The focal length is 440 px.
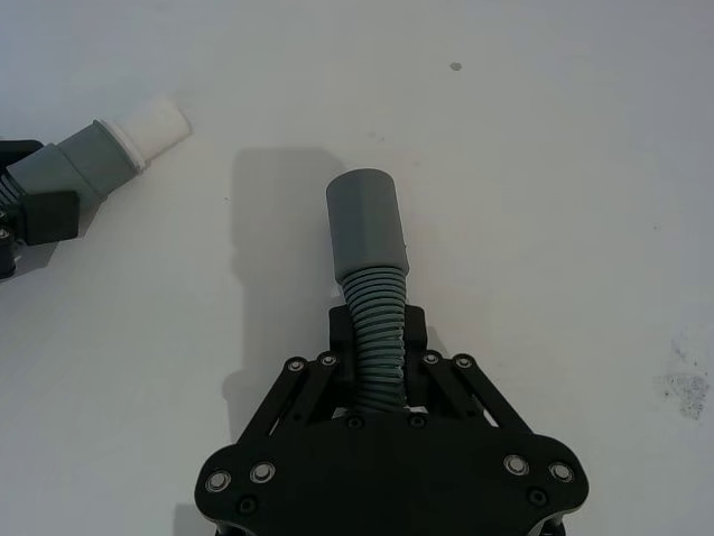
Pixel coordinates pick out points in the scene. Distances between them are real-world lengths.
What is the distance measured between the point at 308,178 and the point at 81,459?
14.0 centimetres

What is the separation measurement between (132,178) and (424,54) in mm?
148

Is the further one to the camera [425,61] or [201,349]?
[425,61]

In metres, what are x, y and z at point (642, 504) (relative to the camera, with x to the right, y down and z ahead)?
(0.105, 0.087, 0.159)

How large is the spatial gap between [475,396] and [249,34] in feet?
0.637

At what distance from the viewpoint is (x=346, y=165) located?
19.6cm

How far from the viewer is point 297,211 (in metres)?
0.192

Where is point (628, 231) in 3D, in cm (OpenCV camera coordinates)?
(11.6, -1.6, 18.7)

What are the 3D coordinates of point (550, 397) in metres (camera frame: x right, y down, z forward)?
(0.074, 0.050, 0.168)

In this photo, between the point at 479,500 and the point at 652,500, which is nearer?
the point at 479,500

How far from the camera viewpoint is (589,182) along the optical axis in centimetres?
19.3

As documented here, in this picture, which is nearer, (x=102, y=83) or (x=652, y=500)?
(x=652, y=500)

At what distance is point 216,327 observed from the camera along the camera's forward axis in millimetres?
176

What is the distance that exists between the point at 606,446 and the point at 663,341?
1.94 inches

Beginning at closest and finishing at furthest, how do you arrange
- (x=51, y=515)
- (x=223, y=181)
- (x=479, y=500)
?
1. (x=479, y=500)
2. (x=51, y=515)
3. (x=223, y=181)

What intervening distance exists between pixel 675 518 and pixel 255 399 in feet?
0.529

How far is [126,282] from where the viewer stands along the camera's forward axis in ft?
0.593

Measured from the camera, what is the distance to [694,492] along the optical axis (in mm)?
162

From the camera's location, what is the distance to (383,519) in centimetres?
9.2

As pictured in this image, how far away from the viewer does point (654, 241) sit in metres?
0.186

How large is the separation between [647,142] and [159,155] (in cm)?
22.3

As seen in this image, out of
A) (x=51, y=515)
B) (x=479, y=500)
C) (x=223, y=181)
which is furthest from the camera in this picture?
(x=223, y=181)

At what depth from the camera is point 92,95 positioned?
0.201 metres
